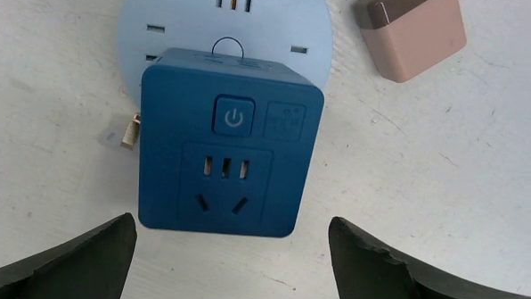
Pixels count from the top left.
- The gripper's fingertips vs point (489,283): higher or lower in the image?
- Higher
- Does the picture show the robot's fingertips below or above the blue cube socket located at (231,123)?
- Below
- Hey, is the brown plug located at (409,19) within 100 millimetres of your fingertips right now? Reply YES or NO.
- NO
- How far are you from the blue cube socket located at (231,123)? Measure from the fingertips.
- About 5.2 centimetres
